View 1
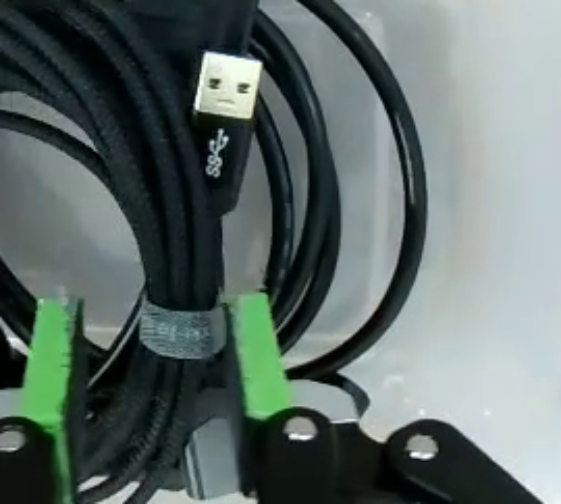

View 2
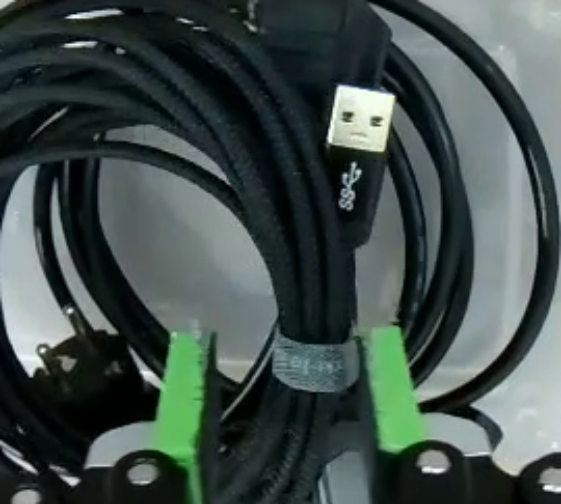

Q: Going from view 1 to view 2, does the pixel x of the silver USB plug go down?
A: no
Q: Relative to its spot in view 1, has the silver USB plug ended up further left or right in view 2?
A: right
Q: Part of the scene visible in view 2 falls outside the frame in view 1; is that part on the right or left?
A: left
